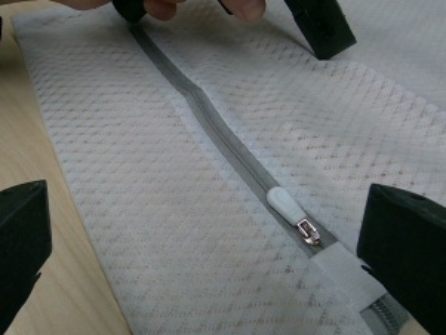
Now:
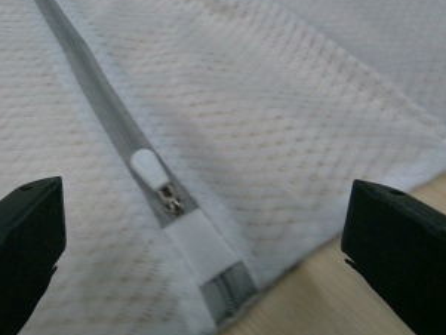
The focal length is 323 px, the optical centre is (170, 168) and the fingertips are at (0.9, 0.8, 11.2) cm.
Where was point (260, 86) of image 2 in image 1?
[363, 134]
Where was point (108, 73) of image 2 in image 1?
[225, 117]
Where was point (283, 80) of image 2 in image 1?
[383, 130]
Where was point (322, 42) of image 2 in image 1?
[411, 98]
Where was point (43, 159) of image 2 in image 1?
[183, 192]
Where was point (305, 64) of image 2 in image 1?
[397, 116]
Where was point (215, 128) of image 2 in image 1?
[332, 170]
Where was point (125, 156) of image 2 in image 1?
[257, 192]
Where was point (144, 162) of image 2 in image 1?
[281, 199]
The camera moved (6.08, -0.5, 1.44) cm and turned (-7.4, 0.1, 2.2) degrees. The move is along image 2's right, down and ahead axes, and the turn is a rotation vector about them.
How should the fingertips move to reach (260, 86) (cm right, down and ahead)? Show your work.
In image 1: (363, 134)
Lens distortion: small
Without the rotation = (363, 134) rotated by (7.4, -0.1, -2.2) degrees = (365, 83)
Shift in x = 365 - 260 = 105 px
Pixels from centre = 365 - 170 = 195 px
Depth = (focal length * move right - pixels from centre * move ahead) / shift = (323 * 6.08 - 195 * 1.44) / 105 = (1963.84 - 280.8) / 105 = 1683.04 / 105 = 16.0 cm
Right of the camera = (x - centre x) * depth / focal length = (260 - 170) * 16.0 / 323 = 4.5 cm
Down from the camera = (y - centre y) * depth / focal length = (86 - 168) * 16.0 / 323 = -4.1 cm
From the fingertips = (right, down, depth) - fingertips = (4.5, -4.1, 16.0) - (0.9, 0.8, 11.2) = (3.6, -4.9, 4.8) cm
Between the fingers? no
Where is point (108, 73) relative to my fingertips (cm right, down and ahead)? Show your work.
In image 1: (225, 117)
Lens distortion: small
Without the rotation = (225, 117) rotated by (7.4, -0.1, -2.2) degrees = (223, 71)
Shift in x = 223 - 108 = 115 px
Pixels from centre = 223 - 170 = 53 px
Depth = (focal length * move right - pixels from centre * move ahead) / shift = (323 * 6.08 - 53 * 1.44) / 115 = (1963.84 - 76.32) / 115 = 1887.52 / 115 = 16.4 cm
Right of the camera = (x - centre x) * depth / focal length = (108 - 170) * 16.4 / 323 = -3.1 cm
Down from the camera = (y - centre y) * depth / focal length = (73 - 168) * 16.4 / 323 = -4.8 cm
From the fingertips = (right, down, depth) - fingertips = (-3.1, -4.8, 16.4) - (0.9, 0.8, 11.2) = (-4.0, -5.6, 5.2) cm
Between the fingers? no
